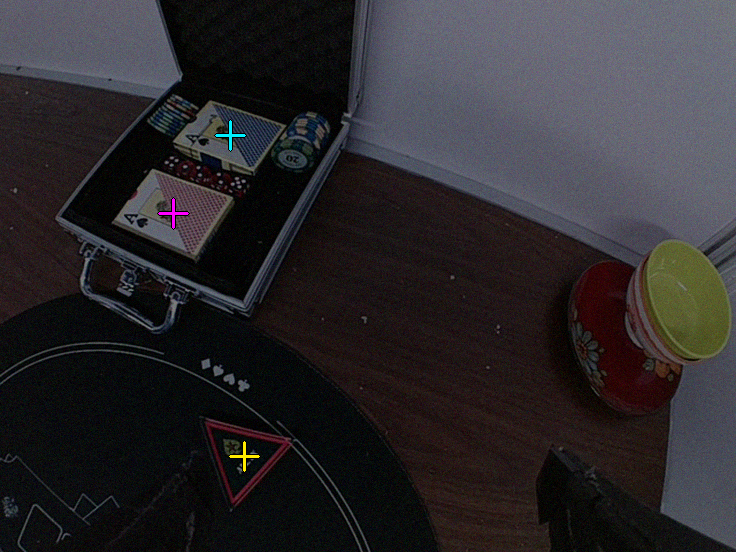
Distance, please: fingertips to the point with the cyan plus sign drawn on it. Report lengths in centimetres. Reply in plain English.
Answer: 33 cm, roughly.
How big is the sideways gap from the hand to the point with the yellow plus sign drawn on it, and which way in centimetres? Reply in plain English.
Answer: Should be 9 cm to the left.
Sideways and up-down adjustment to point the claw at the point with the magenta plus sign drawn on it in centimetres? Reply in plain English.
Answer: About 17 cm to the left and 2 cm up.
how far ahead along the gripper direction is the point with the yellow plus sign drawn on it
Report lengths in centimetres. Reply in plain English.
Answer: Roughly 10 cm ahead of the tips.
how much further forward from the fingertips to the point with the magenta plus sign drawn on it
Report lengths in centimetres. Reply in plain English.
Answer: Approx. 22 cm.
